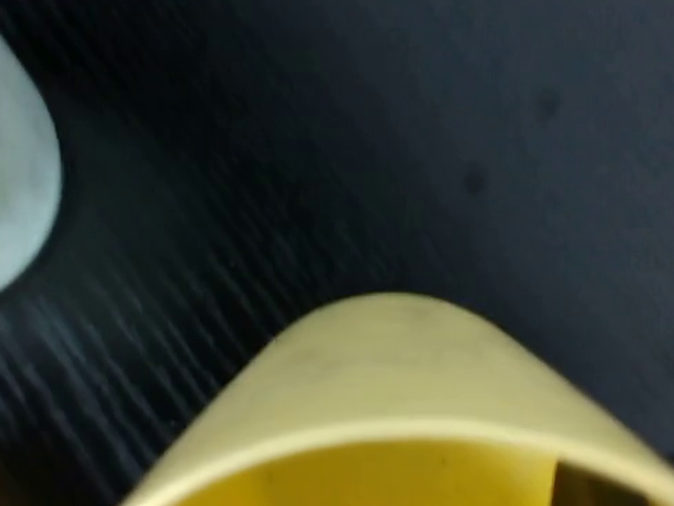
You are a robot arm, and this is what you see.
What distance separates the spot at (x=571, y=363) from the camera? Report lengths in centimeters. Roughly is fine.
19 cm.
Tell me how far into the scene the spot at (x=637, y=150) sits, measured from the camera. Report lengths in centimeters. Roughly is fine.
Looks like 20 cm.
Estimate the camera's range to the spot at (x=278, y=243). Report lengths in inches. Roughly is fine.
Estimated at 8 in.
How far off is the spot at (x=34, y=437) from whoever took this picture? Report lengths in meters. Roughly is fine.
Its depth is about 0.19 m.
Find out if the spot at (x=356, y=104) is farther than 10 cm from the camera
Yep
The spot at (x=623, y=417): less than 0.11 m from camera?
Nope
